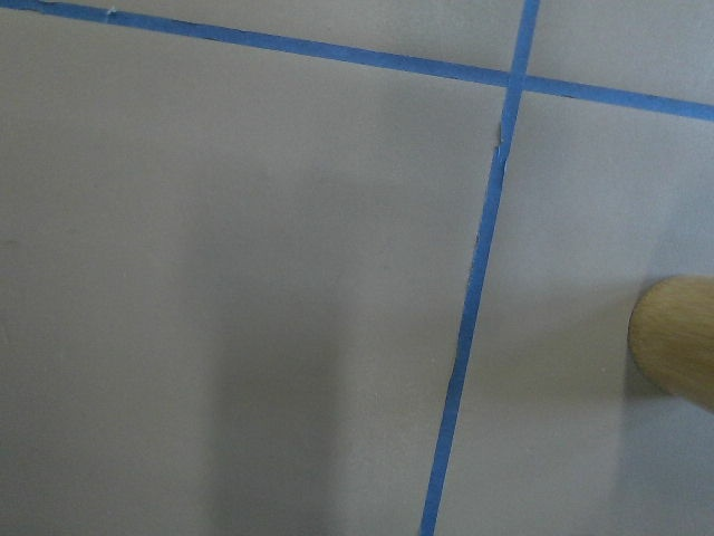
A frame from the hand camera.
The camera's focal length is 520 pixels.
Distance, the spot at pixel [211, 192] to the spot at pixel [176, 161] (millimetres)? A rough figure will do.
33 millimetres
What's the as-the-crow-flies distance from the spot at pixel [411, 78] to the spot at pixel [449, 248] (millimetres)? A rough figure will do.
118 millimetres
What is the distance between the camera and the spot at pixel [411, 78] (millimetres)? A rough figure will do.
351 millimetres
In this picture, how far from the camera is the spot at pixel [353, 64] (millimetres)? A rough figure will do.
353 millimetres
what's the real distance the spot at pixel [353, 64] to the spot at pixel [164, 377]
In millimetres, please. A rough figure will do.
257 millimetres
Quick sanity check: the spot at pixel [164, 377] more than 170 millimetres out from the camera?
Yep
